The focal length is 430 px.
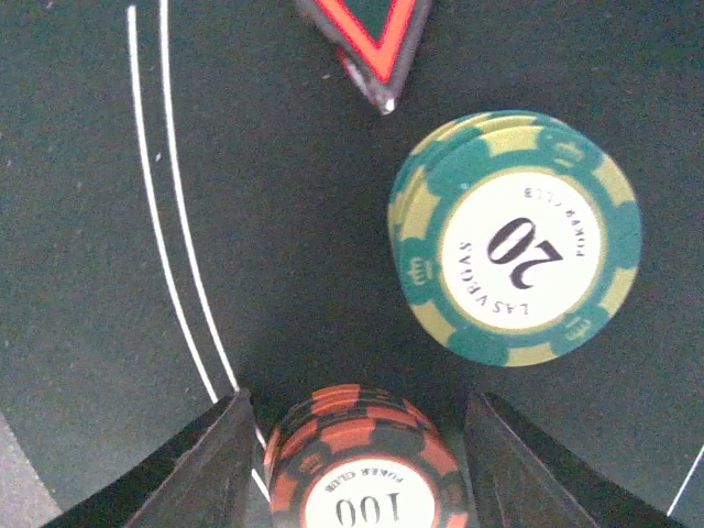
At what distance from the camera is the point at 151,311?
9.1 cm

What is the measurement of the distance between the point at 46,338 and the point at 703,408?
149 millimetres

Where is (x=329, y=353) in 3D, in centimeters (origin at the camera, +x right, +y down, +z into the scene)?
(-0.4, 1.9, 9.4)

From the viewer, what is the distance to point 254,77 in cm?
8.2

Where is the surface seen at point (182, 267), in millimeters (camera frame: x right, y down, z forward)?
(-34, 0, 89)

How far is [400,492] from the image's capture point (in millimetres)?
85

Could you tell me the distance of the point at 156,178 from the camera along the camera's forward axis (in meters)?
0.085

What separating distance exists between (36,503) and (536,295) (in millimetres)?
121

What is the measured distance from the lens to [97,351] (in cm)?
9.2

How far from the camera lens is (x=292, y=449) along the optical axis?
0.279 feet

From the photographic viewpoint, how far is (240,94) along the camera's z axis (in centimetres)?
8.2

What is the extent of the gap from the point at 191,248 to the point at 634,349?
9.9cm

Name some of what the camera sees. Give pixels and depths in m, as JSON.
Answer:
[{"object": "round black mat", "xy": [89, 276], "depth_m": 0.089}]

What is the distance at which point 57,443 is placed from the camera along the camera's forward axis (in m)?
0.097

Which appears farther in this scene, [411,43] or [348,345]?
[348,345]

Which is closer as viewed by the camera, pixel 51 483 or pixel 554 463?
pixel 554 463

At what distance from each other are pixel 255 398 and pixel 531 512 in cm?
5.8

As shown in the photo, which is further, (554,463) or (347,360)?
(347,360)
